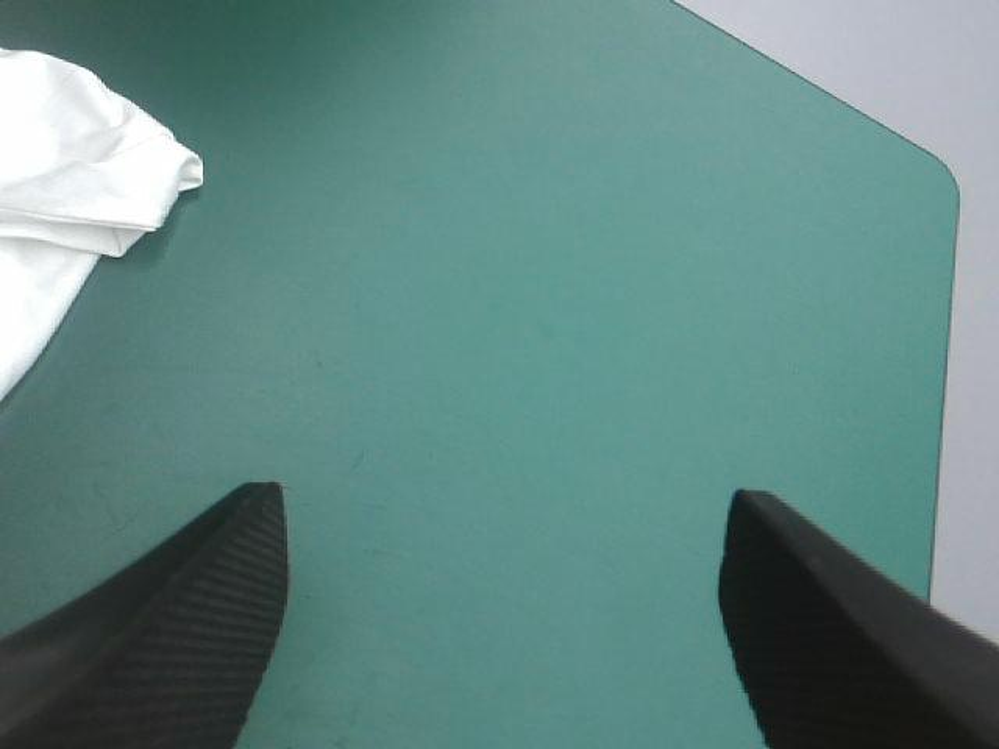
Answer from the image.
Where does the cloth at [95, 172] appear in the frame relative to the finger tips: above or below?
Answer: Above
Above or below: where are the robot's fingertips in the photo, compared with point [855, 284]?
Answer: Below
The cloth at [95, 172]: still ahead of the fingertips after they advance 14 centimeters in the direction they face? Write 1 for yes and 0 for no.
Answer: 1
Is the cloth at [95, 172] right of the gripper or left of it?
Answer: Left!
